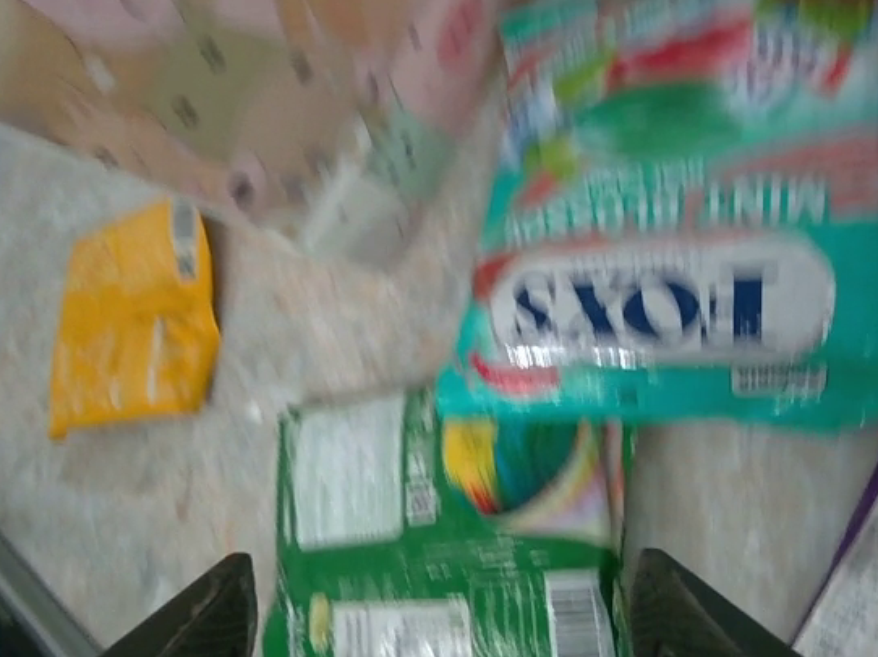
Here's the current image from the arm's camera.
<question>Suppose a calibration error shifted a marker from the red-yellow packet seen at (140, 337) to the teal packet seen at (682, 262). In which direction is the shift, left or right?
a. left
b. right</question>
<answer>b.</answer>
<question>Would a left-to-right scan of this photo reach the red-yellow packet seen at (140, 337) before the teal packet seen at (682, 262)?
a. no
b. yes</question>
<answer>b.</answer>
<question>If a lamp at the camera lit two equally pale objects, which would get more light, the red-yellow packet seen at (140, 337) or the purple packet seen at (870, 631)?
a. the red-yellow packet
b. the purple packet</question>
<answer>b.</answer>
